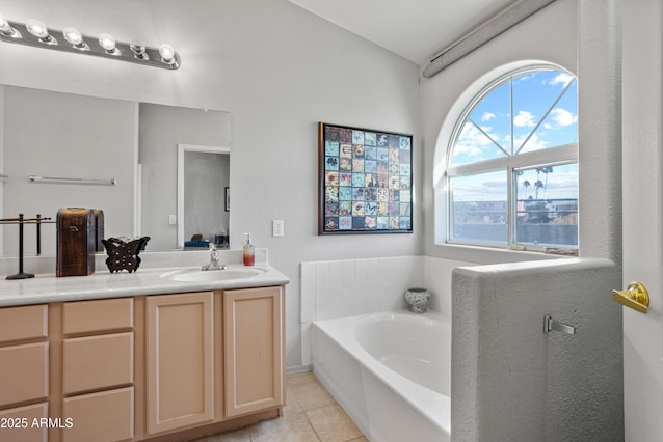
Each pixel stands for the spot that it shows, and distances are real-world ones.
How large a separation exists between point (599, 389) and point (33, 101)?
303 cm

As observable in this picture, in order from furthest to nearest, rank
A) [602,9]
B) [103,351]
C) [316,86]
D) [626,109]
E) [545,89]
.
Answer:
[316,86] > [545,89] > [103,351] > [602,9] > [626,109]

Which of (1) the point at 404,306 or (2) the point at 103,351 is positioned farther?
(1) the point at 404,306

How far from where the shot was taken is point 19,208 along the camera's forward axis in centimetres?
180

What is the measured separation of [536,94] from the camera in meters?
2.13

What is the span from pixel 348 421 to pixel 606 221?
1642 millimetres

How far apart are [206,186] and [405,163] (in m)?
1.69

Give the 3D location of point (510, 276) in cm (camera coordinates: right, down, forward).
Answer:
(50, 16, 88)

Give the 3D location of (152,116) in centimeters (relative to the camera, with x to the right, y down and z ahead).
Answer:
(-118, -69, 208)

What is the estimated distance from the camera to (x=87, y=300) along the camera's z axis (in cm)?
144

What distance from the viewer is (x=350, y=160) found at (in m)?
2.59

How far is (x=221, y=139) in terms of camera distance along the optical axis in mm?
2233

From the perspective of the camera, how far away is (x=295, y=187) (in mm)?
2442

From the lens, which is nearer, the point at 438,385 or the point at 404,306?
the point at 438,385

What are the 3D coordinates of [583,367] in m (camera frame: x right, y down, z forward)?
(0.81, 0.47, 1.01)

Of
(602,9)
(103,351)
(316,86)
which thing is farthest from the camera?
(316,86)

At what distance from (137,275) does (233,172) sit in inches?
35.3

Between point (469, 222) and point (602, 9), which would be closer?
point (602, 9)

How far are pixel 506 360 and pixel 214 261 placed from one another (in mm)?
1745

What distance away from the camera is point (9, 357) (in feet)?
4.37

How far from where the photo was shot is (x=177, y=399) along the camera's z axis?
1.60 metres

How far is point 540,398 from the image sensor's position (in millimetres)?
932

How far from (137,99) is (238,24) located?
893 millimetres
